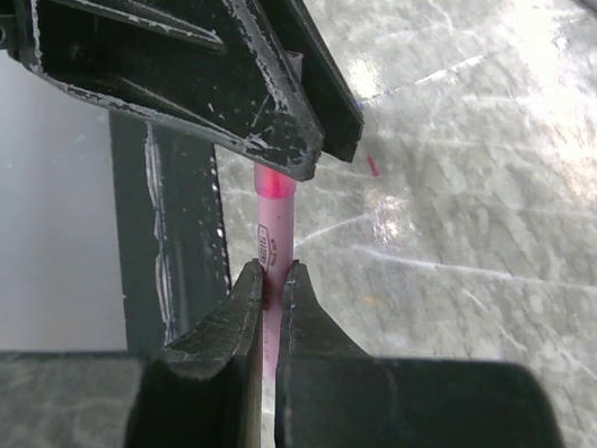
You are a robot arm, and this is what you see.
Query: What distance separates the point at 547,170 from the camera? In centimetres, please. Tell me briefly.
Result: 25.2 cm, roughly.
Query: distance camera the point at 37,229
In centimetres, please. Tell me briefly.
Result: Roughly 47.5 cm.
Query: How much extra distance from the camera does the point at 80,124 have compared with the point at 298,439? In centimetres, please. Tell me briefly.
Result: Around 42.9 cm, I think.
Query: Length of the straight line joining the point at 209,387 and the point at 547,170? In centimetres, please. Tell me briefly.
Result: Estimated: 26.1 cm.
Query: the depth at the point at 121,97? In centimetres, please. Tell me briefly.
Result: About 12.1 cm.
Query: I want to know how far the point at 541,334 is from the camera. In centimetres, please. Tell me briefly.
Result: It's 24.5 cm away.
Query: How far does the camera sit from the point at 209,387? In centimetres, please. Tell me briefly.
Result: It's roughly 4.4 cm from the lens.
